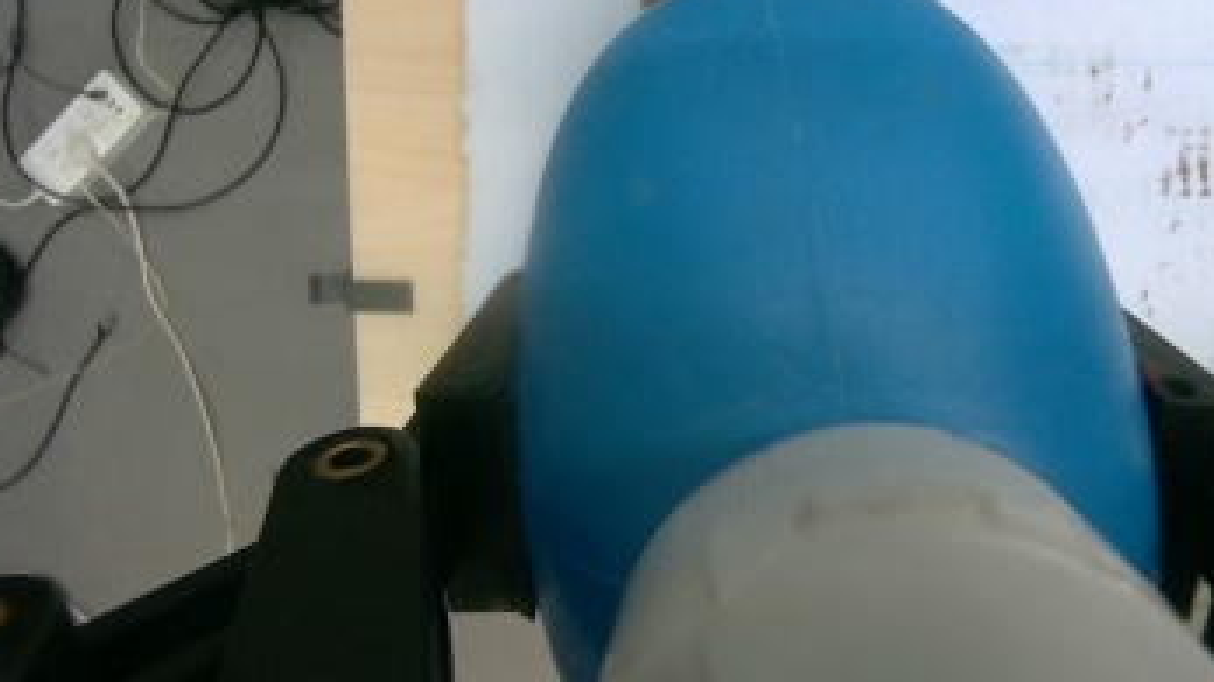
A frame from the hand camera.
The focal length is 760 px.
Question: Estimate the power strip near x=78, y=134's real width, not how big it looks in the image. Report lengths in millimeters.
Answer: approximately 103 mm

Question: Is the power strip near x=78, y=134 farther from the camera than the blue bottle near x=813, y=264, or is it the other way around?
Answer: the power strip

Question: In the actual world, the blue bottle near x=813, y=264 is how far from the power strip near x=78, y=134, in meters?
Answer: approximately 1.570 m

